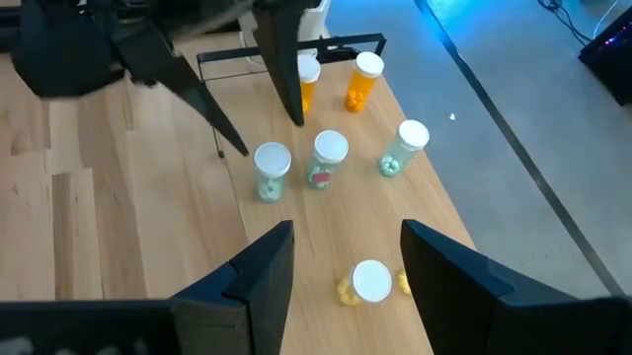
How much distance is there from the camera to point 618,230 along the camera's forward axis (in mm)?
1602

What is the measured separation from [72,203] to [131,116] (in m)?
0.14

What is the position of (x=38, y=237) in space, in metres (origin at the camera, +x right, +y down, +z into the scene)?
(-0.328, 0.069, 0.364)

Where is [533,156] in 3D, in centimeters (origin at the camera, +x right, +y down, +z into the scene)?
(115.9, -11.8, 173.9)

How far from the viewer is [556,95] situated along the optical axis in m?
2.02

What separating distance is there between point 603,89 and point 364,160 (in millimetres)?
2657

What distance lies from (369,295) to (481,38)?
243.4cm

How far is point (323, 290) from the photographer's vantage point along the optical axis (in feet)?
0.84

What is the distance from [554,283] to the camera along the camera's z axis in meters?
1.40

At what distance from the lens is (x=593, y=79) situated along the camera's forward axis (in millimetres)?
2166

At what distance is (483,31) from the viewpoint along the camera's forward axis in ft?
7.20

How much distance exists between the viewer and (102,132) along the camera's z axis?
43.5 cm

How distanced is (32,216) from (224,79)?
28.6 centimetres

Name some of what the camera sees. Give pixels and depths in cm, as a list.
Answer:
- shelf (316, 232): 27.7 cm

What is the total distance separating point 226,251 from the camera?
15.60 inches

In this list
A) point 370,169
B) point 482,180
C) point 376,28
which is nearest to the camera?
point 370,169

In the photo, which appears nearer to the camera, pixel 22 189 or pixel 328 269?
pixel 328 269

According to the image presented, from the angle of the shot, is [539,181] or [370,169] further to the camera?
[539,181]
